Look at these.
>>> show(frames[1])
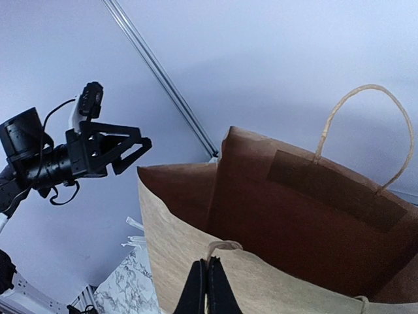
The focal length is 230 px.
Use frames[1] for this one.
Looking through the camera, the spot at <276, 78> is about 45 centimetres away.
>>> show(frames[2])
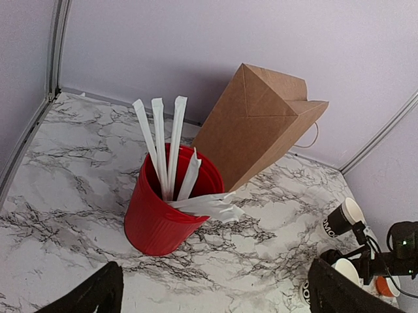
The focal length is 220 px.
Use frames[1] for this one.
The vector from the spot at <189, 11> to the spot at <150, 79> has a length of 33 centimetres.
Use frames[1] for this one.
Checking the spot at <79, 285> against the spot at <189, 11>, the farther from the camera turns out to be the spot at <79, 285>.
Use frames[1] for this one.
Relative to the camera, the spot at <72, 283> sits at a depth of 64 centimetres.
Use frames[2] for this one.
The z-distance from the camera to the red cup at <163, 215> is 23 centimetres.
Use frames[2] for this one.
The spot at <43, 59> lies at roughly 36 centimetres from the camera.
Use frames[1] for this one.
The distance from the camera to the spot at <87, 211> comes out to 66 centimetres.
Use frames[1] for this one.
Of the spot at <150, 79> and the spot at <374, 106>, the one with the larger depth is the spot at <150, 79>.
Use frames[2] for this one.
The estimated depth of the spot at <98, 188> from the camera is 35 centimetres.
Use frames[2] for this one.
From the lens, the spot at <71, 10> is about 34 centimetres away.
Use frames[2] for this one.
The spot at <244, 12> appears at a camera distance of 42 centimetres.
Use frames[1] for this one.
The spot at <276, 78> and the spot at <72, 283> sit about 91 centimetres from each other.
